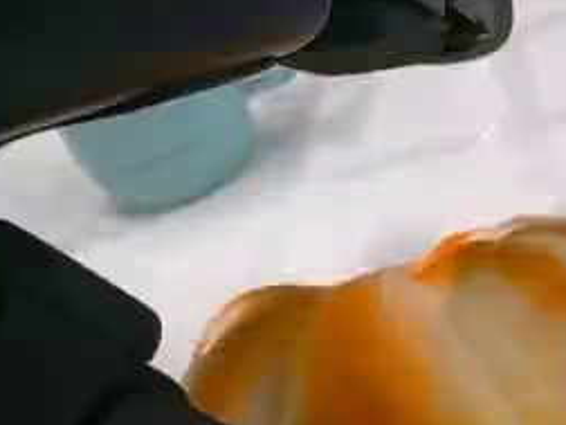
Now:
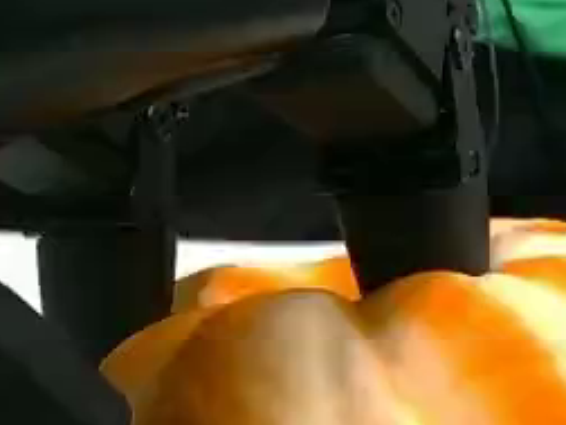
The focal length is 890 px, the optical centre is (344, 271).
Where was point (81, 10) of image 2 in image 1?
on the gripper
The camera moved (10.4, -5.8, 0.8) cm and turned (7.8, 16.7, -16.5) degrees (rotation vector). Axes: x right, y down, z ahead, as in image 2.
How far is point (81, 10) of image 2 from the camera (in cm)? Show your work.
In image 1: it moves with the camera, so can't triangulate
Depth ≈ 6.6 cm
